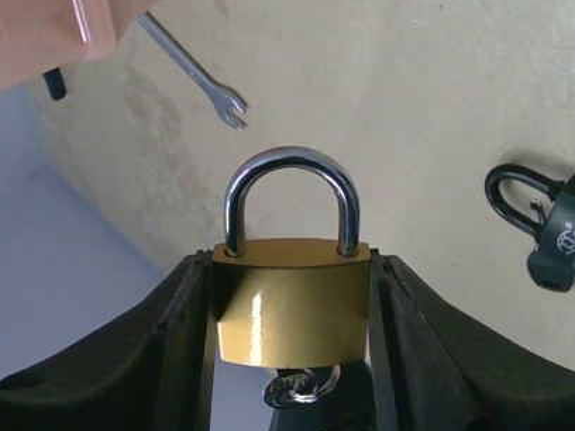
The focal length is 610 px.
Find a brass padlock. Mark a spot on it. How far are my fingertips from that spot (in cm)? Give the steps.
Where the fingertips would meet: at (296, 270), depth ≈ 14.8 cm
Brass padlock: at (291, 280), depth ≈ 13.9 cm
Ahead = object depth - fingertip depth = 13.9 - 14.8 = -0.9 cm
Right of the fingertips ≈ -0.1 cm
Down from the fingertips ≈ 0.1 cm
Straight-line distance = √(ahead² + right² + down²) = √((-0.9)² + (-0.1)² + 0.1²) = 0.9 cm
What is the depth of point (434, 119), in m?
0.35
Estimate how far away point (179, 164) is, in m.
0.62
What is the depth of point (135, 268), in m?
0.90
